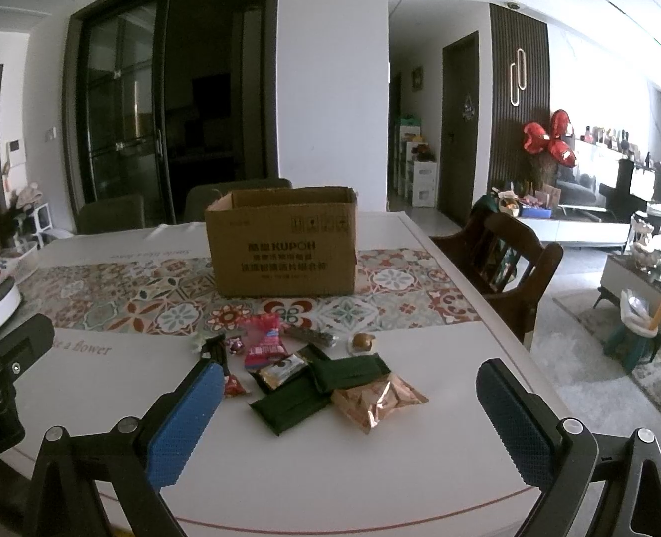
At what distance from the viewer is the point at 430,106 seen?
3455 millimetres

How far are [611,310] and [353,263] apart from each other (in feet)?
7.281

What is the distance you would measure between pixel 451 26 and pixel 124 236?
3586mm

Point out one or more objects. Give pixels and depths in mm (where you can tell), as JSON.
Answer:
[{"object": "open brown cardboard box", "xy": [283, 244], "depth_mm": 449}, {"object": "pink packet", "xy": [265, 341], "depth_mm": 359}, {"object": "wooden chair", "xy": [511, 254]}, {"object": "shiny orange-brown bag", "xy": [377, 399], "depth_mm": 257}, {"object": "small round gold sweet", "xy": [362, 341], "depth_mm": 369}]

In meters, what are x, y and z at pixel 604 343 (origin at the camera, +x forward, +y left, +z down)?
(1.212, -1.585, 0.446)

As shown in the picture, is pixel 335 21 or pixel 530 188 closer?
pixel 335 21

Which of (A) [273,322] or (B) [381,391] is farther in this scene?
(A) [273,322]

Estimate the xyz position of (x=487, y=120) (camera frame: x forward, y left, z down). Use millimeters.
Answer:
(2217, -1356, -1311)

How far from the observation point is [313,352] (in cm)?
35.7

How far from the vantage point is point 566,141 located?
6.846ft

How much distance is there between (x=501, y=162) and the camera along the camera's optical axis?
229.9 cm

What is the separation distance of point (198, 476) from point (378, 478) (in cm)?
16.0

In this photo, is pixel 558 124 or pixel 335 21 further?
pixel 558 124

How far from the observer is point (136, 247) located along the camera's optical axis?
74.8 cm

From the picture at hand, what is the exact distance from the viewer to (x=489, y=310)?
429 millimetres

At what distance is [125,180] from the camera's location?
1.650 meters

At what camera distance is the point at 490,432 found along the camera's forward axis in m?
0.242

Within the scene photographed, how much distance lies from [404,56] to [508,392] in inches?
196.18
